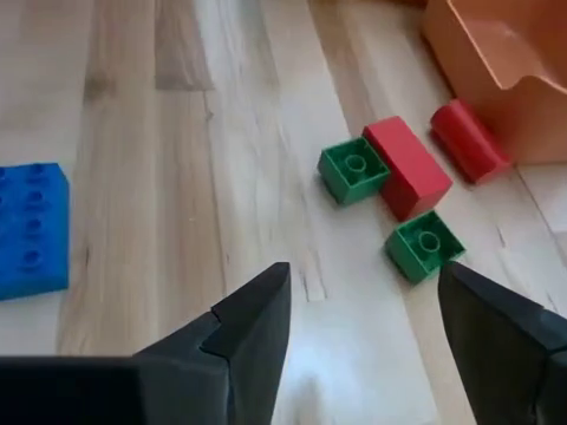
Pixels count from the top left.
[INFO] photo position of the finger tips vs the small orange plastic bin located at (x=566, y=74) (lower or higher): lower
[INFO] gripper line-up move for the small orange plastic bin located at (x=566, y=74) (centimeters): right 21.1 / up 5.3
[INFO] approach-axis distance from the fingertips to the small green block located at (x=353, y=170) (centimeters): 13.5
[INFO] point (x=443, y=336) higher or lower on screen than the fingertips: lower
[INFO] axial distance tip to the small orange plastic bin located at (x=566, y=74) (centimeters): 28.2
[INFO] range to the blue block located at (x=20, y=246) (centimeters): 17.2
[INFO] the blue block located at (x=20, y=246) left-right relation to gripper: left
